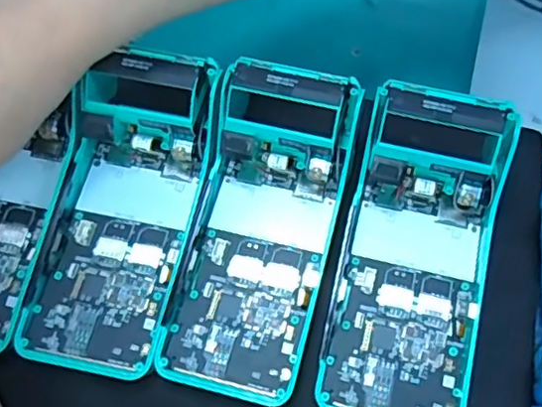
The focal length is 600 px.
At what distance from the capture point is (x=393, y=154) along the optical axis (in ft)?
1.032

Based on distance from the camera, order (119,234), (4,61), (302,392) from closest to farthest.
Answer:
1. (4,61)
2. (302,392)
3. (119,234)

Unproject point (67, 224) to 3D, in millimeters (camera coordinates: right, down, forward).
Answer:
(-114, 11, 349)

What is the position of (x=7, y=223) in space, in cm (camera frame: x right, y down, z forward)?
(-15.0, 1.1, 35.6)

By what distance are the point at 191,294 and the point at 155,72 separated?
0.121 meters

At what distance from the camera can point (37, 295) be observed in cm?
33.6

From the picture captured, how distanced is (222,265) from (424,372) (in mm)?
120

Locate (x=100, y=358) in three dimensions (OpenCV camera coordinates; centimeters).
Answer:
(-8.7, 7.9, 32.3)

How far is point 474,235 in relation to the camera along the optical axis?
33.5cm

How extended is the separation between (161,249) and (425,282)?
0.147 meters

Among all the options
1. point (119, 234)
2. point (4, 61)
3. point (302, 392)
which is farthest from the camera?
point (119, 234)

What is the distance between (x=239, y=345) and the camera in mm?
323

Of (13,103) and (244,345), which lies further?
(244,345)

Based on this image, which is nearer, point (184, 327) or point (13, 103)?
point (13, 103)

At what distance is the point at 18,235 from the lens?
13.89 inches

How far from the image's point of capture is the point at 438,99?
0.305 metres

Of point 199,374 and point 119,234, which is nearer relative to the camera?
point 199,374

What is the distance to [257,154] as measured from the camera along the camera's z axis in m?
0.356

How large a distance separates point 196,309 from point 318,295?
66 millimetres

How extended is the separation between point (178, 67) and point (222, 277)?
11.7cm

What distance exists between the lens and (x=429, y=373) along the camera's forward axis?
1.012 ft

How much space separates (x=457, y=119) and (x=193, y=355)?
0.599ft

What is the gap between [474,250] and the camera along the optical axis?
0.331 meters
